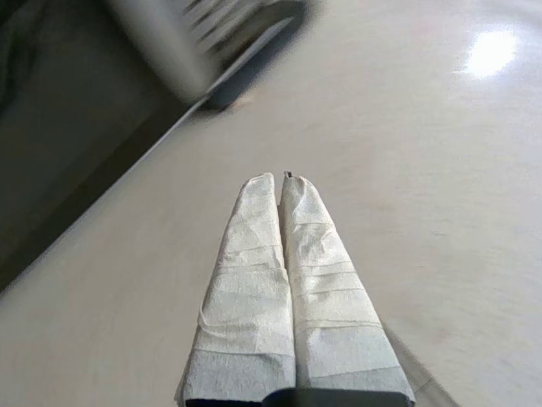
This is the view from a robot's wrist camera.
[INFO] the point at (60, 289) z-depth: 17 in
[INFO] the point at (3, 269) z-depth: 15 in
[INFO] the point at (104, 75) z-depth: 13 in
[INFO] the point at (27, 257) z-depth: 16 in
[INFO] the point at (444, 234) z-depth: 16 in
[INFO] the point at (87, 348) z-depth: 16 in
